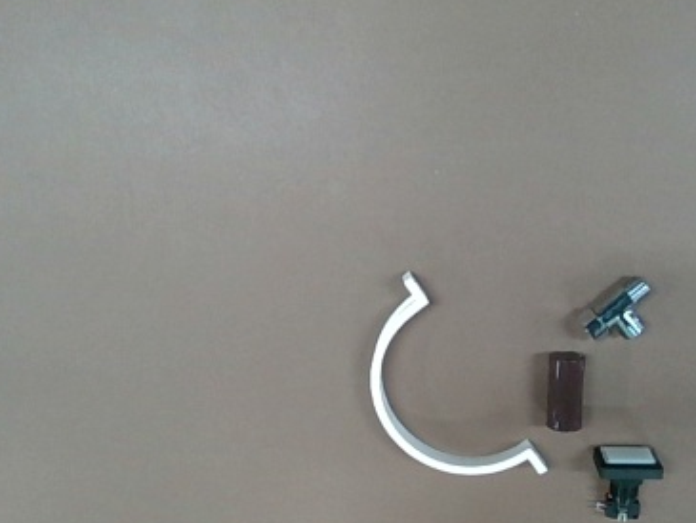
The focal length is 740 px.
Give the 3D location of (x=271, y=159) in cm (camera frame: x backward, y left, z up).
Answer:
(-60.8, 6.1, 8.0)

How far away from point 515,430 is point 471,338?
0.290ft

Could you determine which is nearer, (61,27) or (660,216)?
(660,216)

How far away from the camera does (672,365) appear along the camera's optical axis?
59.0cm

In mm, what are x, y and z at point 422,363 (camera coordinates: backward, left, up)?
(-614, -62, -86)

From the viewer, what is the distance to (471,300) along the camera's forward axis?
23.73 inches

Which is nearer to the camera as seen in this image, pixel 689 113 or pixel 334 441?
pixel 689 113

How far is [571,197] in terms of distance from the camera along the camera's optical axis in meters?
0.584

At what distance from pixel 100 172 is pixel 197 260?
10.6 centimetres

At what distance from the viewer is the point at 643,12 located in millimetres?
562

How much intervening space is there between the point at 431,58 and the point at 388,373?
253 millimetres

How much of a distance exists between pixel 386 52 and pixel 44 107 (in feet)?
0.917

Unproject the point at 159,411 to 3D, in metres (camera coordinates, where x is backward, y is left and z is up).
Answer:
(-0.646, 0.166, -0.132)

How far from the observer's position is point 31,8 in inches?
24.23

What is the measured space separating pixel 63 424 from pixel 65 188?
20.9cm

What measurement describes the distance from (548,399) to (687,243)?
16.7cm

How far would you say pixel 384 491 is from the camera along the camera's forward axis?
63.2 cm

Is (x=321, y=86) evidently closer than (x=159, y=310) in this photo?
Yes

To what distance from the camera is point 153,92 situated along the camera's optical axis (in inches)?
24.12

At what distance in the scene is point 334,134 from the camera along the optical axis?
0.600 m

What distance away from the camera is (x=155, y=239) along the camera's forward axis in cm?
62.7
